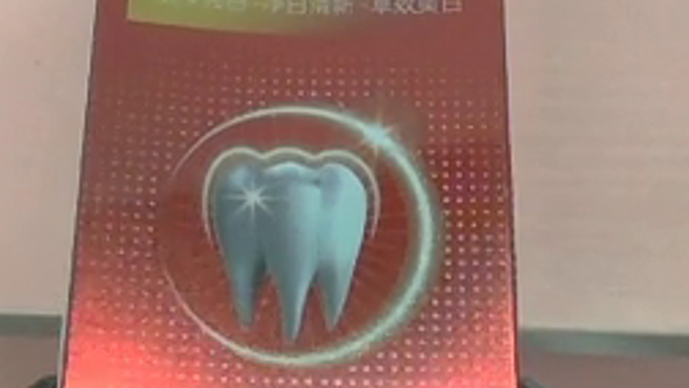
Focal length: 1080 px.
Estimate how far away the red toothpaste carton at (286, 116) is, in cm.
14.3
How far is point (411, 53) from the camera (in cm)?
14.5
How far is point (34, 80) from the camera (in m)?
0.181
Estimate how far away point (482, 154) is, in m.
0.142
